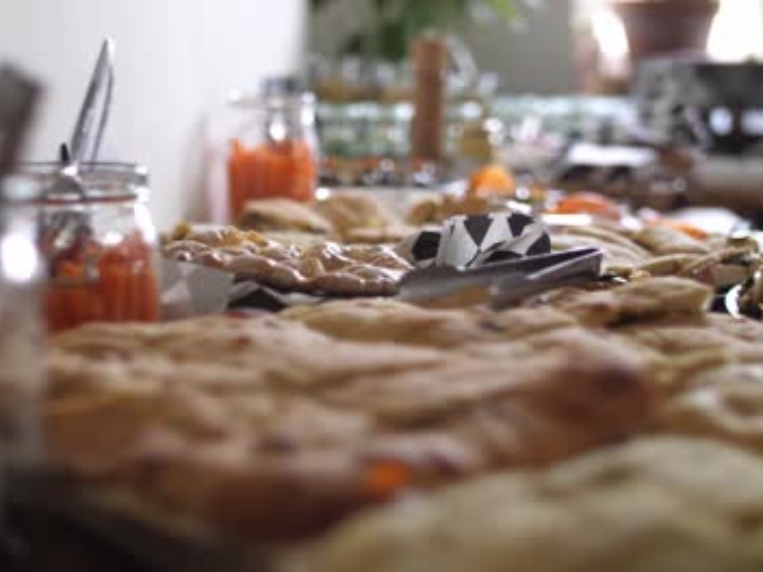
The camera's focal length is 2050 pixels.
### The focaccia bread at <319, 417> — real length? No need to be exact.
It comes to about 0.4 m.

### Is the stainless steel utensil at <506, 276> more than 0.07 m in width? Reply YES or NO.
NO.

